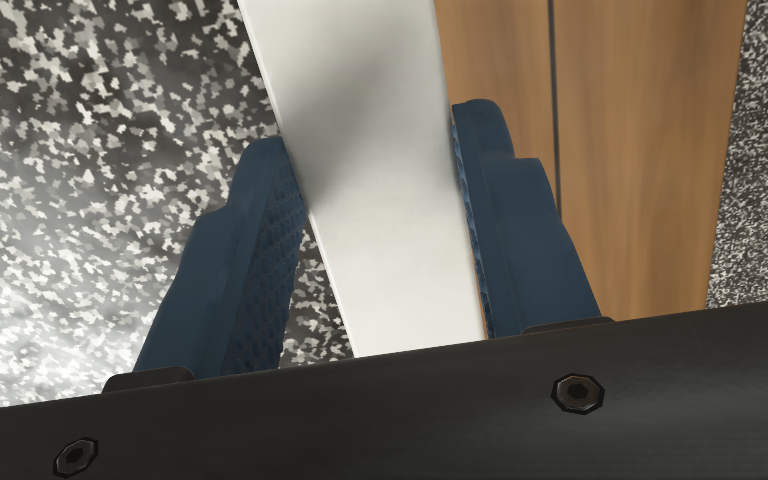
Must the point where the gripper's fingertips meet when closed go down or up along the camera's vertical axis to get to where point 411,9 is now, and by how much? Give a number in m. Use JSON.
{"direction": "up", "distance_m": 0.025}

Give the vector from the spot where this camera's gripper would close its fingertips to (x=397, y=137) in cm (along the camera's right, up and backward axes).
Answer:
(0.5, 0.3, 1.1)

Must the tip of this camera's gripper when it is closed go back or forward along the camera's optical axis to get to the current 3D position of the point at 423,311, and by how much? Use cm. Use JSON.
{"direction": "forward", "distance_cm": 2.0}

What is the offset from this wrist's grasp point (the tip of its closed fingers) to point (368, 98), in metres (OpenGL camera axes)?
(-0.001, 0.010, 0.016)

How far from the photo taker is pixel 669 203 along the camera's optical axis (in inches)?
12.52

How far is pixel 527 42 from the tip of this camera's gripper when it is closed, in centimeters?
14.8

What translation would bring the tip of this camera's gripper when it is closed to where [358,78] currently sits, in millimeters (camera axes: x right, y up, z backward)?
(-3, 14, 19)

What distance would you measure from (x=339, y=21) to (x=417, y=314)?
8.1 centimetres

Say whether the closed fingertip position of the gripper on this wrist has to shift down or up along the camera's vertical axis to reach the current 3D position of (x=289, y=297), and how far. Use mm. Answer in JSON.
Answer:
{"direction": "down", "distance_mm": 32}

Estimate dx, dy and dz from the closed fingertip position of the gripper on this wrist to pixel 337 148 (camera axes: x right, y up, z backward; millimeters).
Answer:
(-8, 1, 9)

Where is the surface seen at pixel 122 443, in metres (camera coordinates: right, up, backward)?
(-0.027, -0.021, -0.065)

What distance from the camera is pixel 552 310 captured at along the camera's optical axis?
85mm

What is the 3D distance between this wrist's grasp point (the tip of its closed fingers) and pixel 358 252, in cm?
2.5

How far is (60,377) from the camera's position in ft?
1.386

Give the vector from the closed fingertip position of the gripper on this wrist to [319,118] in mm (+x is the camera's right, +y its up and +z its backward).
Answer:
(-12, 7, 13)

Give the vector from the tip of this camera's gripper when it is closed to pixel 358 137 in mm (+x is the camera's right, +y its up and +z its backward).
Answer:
(-4, 3, 11)

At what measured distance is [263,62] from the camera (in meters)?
0.131

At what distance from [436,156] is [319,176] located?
0.027 meters

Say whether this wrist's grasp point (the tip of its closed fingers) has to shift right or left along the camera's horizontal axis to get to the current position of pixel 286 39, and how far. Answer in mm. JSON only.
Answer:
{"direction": "left", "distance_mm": 18}
